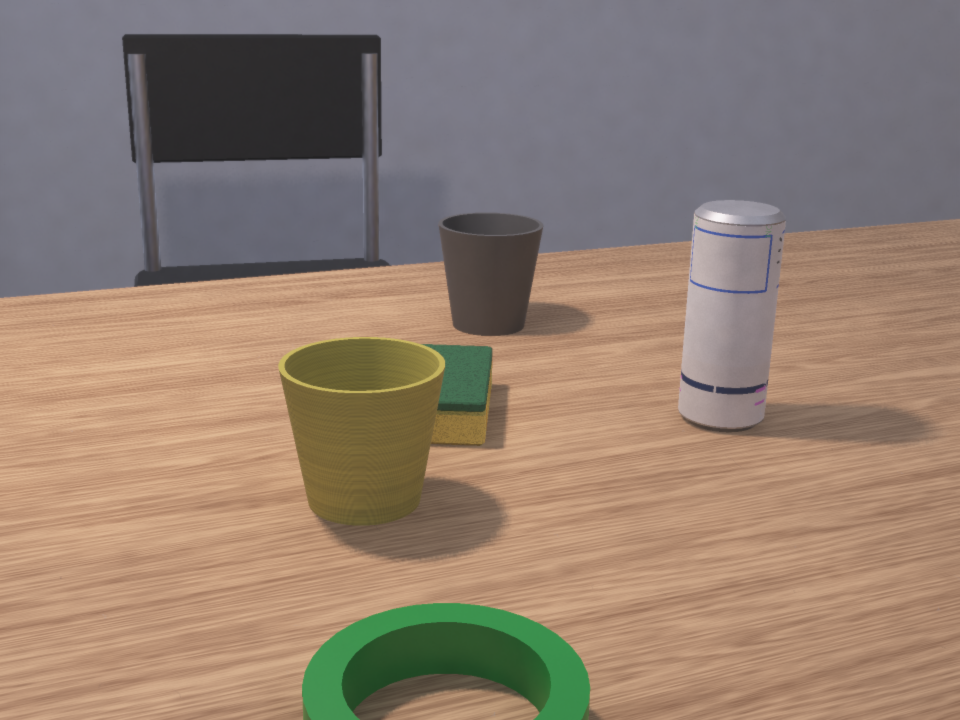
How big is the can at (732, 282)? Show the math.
Real size ~ 13.8 cm
Opposite edges: (718, 431), (741, 201)
Size in the image = sqrt((741 - 718)**2 + (431 - 201)**2) = 231 px
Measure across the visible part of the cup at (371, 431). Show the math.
Real size ~ 6.9 cm
Opposite edges: (292, 431), (432, 431)
Size in the image = 432 - 292 = 140 px
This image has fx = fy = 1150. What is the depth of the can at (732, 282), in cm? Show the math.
Depth = focal length * real size / size in the image = 1150 * 13.8 / 231 = 68.7 cm
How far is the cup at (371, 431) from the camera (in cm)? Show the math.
Depth = focal length * real size / size in the image = 1150 * 6.9 / 140 = 56.7 cm
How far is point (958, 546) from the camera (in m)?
0.572
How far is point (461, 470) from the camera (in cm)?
64.4
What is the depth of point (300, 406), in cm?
55.9
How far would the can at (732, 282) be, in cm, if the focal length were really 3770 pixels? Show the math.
Depth = focal length * real size / size in the image = 3770 * 13.8 / 231 = 225.2 cm
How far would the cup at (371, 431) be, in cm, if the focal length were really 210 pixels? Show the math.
Depth = focal length * real size / size in the image = 210 * 6.9 / 140 = 10.3 cm
